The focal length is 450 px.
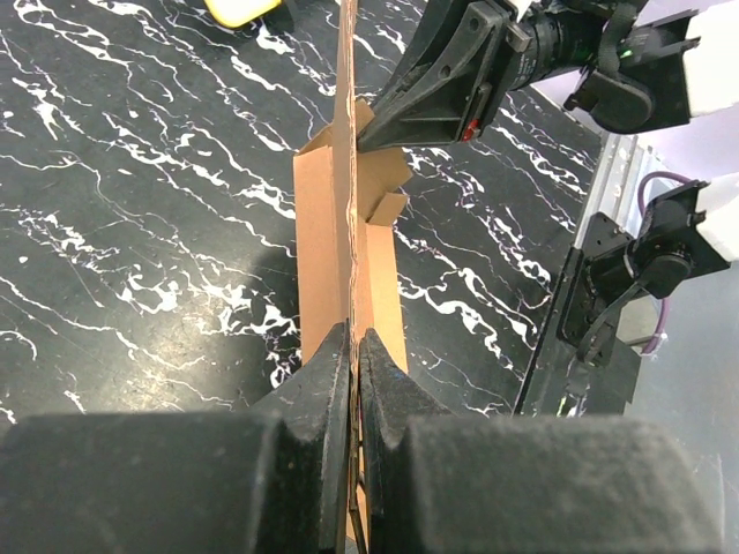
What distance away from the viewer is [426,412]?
79 mm

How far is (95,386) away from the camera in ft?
1.032

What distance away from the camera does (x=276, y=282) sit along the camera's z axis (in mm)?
391

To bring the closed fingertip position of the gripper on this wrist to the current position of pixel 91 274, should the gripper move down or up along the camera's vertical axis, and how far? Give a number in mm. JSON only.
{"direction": "up", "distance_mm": 23}

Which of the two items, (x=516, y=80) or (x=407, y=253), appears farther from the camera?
(x=407, y=253)

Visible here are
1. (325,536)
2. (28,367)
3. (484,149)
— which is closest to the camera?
(325,536)

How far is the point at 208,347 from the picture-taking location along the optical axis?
351 millimetres

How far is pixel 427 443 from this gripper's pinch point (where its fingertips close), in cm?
11.8

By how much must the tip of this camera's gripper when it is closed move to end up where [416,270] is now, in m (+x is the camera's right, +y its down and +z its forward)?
(0.056, -0.028, 0.300)

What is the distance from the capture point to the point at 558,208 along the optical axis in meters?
0.561

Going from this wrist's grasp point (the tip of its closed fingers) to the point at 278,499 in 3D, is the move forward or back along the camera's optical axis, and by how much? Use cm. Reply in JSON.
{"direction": "back", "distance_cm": 10.6}

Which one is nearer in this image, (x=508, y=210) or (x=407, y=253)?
(x=407, y=253)

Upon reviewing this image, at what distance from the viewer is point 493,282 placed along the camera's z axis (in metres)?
0.481

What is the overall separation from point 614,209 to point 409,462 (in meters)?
0.673

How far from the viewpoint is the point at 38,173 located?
1.143ft

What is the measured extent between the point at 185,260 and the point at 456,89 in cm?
24.7

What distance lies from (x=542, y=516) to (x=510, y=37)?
32.2cm

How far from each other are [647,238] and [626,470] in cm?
48.6

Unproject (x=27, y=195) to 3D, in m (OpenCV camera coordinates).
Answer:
(-0.254, -0.064, 0.340)

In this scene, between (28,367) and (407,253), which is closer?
(28,367)

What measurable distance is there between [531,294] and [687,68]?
252 millimetres

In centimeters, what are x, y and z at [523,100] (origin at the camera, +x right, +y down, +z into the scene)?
(22.1, -24.4, 61.1)

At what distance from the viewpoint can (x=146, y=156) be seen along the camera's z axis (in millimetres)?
386

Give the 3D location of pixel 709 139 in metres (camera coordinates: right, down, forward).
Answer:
(0.495, -0.200, 0.635)

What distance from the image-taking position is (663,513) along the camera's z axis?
0.095 feet

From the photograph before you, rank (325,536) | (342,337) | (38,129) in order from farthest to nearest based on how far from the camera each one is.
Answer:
(38,129), (342,337), (325,536)

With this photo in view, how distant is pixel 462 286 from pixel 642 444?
0.441 m
